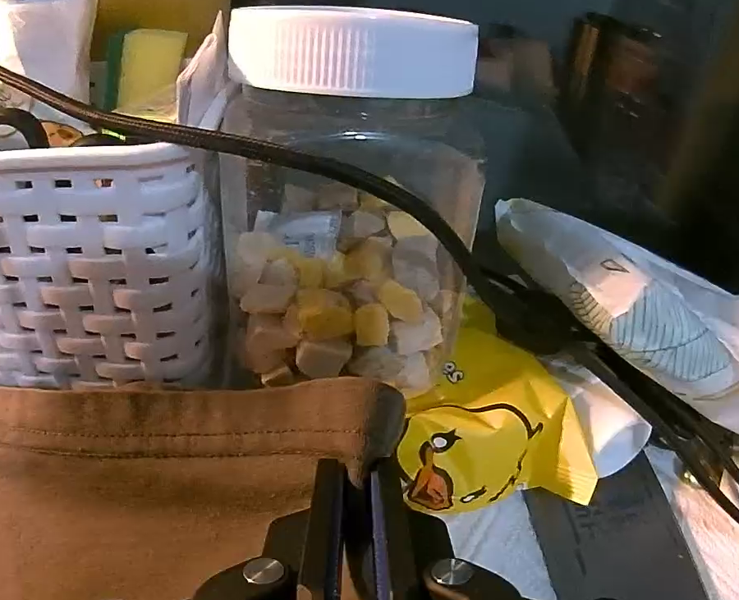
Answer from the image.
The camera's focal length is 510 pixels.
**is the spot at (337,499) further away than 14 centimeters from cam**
No

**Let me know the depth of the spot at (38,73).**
~12.1 centimeters

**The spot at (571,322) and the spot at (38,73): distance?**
~19.5 centimeters

